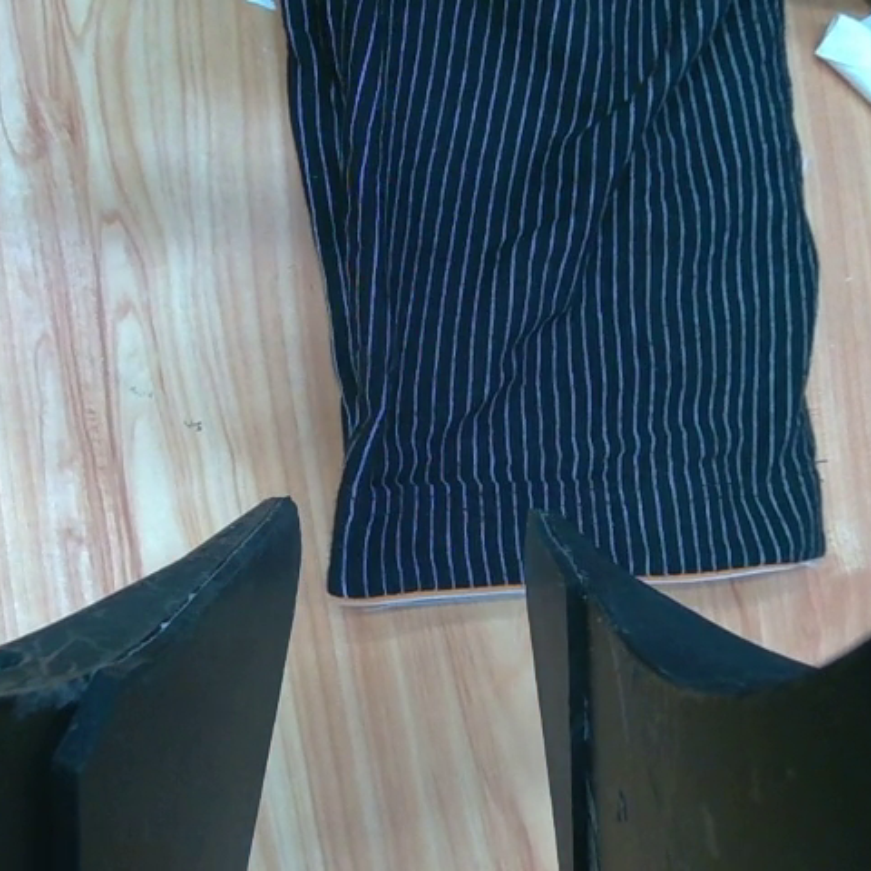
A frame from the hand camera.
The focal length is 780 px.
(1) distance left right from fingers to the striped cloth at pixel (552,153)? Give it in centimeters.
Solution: 3.8 right
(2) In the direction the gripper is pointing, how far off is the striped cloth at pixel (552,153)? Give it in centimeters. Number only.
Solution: 12.7
